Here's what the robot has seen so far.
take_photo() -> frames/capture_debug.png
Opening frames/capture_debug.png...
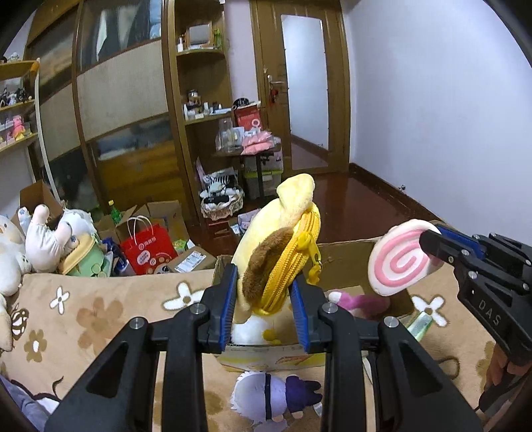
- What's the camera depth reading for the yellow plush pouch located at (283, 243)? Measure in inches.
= 4.1
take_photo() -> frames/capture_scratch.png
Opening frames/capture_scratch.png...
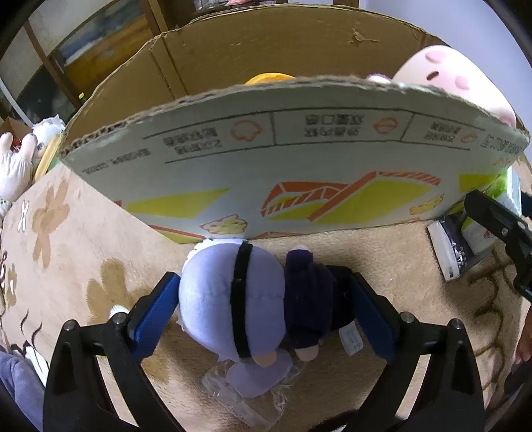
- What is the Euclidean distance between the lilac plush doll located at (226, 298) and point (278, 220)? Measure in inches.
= 1.9
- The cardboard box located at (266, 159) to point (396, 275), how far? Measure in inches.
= 4.7
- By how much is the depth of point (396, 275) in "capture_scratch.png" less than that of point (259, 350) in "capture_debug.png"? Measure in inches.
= 2.3
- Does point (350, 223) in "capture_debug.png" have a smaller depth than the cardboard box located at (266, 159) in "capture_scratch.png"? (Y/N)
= N
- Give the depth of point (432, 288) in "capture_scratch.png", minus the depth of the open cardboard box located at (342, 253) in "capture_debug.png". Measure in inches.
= -7.5
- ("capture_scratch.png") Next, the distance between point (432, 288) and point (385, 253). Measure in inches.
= 2.0
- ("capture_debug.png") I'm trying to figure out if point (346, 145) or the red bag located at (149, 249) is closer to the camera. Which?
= red bag located at (149, 249)
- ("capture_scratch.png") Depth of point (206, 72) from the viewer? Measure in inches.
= 5.8
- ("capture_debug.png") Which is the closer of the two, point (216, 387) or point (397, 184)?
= point (216, 387)
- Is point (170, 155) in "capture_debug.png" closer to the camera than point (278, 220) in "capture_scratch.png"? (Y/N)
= N
